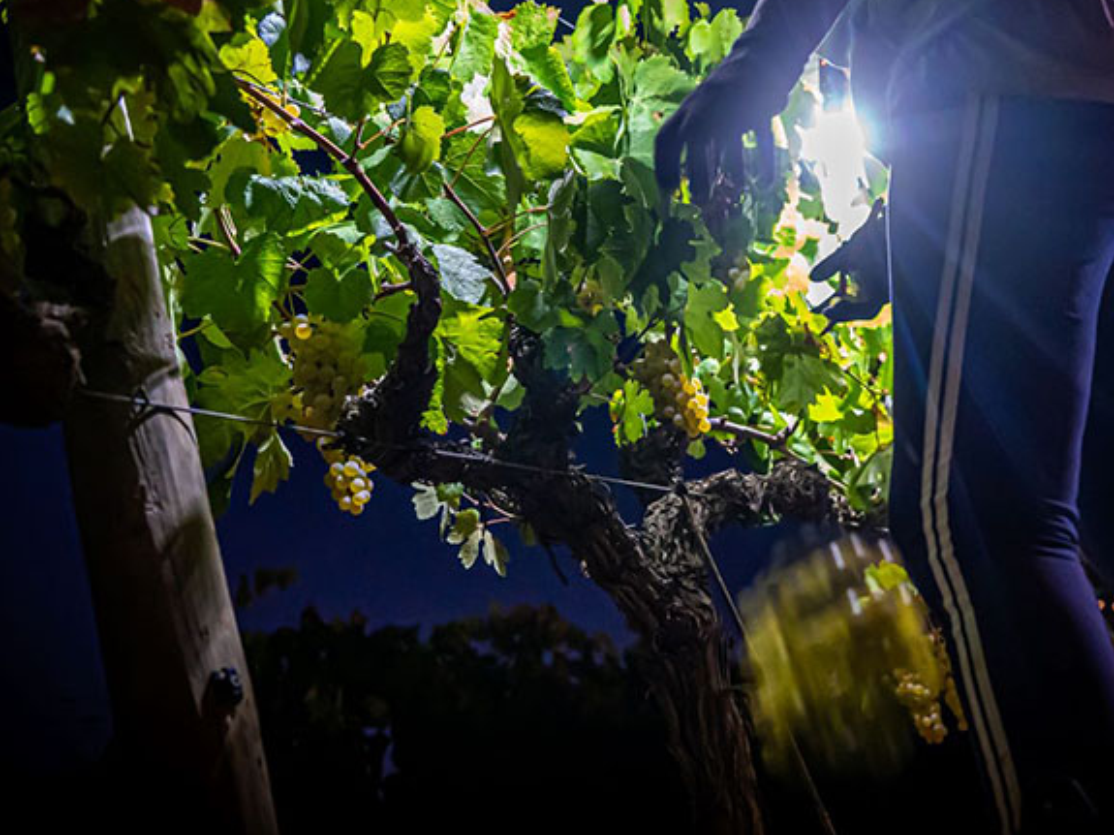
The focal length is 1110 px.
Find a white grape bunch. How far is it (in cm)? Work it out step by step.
Location: (326, 398)
Edge pixels: (303, 312), (353, 514)
Span in the image = √((353 − 303)² + (514 − 312)²) = 208 px
True span ≈ 26.7 cm
Depth = focal length × true span / span in the image = 1110 × 26.7 / 208 = 142.5 cm
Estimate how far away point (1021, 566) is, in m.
0.940
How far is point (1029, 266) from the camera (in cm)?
100.0
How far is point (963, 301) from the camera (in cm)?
101.3
